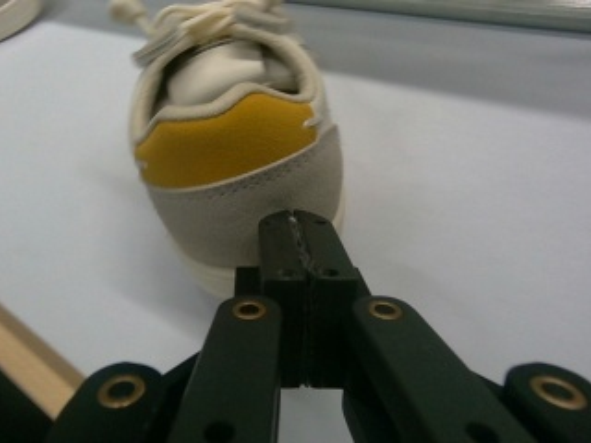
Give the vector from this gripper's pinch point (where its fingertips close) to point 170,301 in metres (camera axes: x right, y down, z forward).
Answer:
(-0.043, 0.023, 0.028)

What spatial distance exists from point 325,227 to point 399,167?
0.083m

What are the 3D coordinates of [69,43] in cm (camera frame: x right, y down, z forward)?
(-16.1, -12.7, 27.0)

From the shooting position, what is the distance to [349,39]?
229 mm

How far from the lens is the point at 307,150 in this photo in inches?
3.75

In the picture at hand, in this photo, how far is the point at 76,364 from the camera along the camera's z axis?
0.130 metres

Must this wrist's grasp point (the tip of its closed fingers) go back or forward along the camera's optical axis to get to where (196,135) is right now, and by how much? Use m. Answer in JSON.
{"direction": "back", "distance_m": 0.024}

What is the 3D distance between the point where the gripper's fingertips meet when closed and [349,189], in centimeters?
5.9

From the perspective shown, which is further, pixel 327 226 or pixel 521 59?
pixel 521 59

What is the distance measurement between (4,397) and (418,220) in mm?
156

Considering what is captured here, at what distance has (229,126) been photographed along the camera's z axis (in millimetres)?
87

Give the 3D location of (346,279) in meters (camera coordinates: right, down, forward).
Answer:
(0.009, 0.011, 0.076)

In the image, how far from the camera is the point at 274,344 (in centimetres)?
6.2

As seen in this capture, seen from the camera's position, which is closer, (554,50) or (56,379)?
(56,379)

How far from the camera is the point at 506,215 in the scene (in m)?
0.149

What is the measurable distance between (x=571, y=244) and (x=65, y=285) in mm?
182

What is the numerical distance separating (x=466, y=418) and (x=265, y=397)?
0.079 feet

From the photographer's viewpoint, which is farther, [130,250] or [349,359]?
[130,250]

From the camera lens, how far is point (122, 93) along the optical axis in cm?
22.4

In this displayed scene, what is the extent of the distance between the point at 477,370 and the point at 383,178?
0.077 meters

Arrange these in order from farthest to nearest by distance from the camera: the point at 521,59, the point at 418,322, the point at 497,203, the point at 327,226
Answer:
the point at 521,59 → the point at 497,203 → the point at 327,226 → the point at 418,322

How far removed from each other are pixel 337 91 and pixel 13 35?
264 mm

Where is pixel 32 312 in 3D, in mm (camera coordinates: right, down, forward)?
(-100, 35, 144)

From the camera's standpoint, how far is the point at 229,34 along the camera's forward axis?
10.5 centimetres

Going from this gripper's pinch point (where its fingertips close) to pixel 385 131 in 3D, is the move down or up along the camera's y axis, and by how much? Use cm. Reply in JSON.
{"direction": "up", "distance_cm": 4.6}

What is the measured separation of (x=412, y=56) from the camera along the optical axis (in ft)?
0.696

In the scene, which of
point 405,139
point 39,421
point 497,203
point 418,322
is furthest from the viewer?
point 405,139
